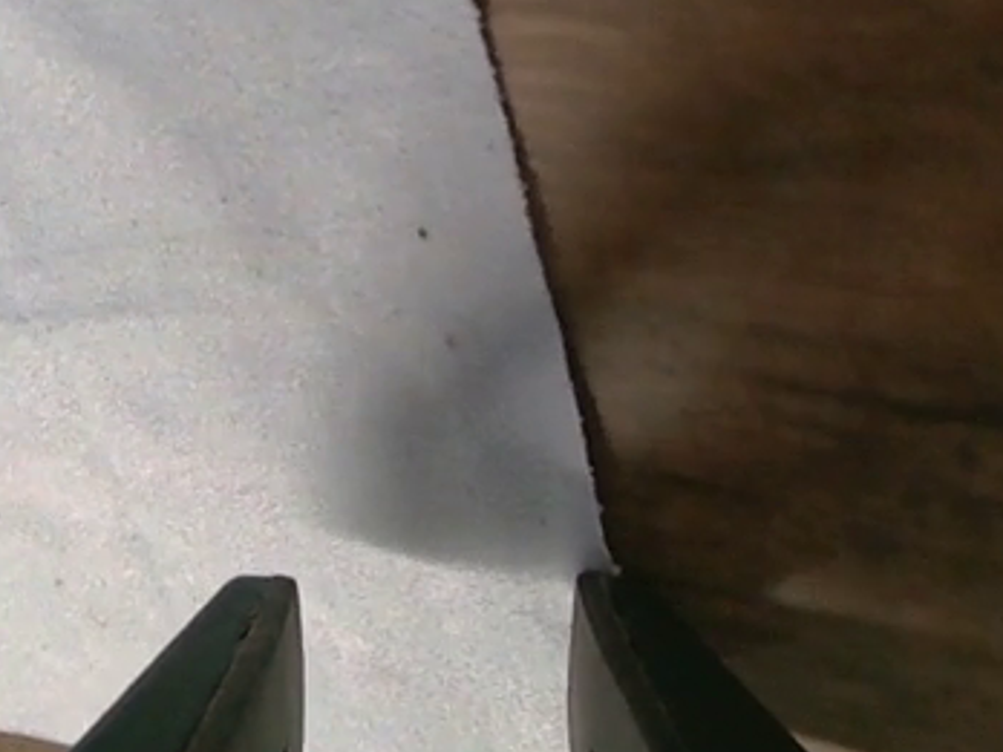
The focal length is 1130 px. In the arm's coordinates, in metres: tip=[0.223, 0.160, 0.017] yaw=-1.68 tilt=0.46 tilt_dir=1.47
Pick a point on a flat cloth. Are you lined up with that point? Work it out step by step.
Flat cloth: at (24, 180)
Where the gripper would land: (473, 585)
Error right in the image ≈ -0.046 m
Error up in the image ≈ 0.031 m
Image right, in the arm's axes = (cos(yaw), sin(yaw)) = (cos(-1.68), sin(-1.68)) = (-0.109, -0.994)
Image up, in the arm's axes = (-sin(yaw), cos(yaw)) = (0.994, -0.109)
Move = error right × image right + error up × image up = -0.046 × (-0.109, -0.994) + 0.031 × (0.994, -0.109) = (0.036, 0.042) m
Goal = tip + move = (0.223, 0.160) + (0.036, 0.042) = (0.259, 0.202) m
Length of the move = √(0.036² + 0.042²) = 0.055 m
Lined up (within 0.02 m)? 0.055 ≥ 0.02, so no
